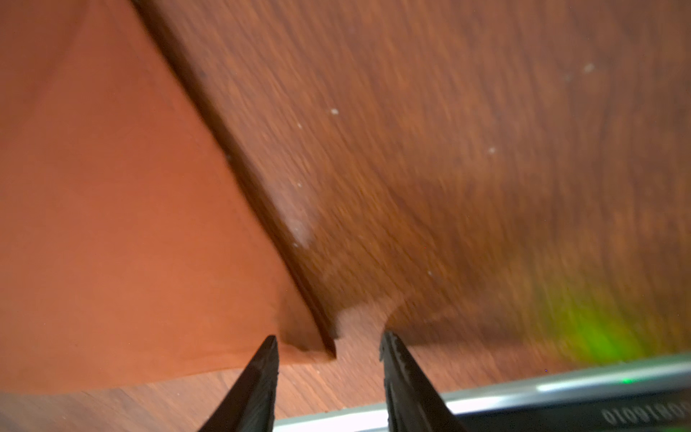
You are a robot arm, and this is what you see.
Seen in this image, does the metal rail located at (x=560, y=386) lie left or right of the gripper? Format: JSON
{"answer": "right"}
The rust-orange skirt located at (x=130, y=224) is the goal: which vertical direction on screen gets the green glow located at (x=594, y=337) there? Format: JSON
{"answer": "up"}
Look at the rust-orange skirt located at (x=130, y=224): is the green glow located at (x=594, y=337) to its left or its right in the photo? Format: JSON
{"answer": "right"}
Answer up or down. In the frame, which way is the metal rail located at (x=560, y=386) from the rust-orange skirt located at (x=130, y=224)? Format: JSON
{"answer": "down"}
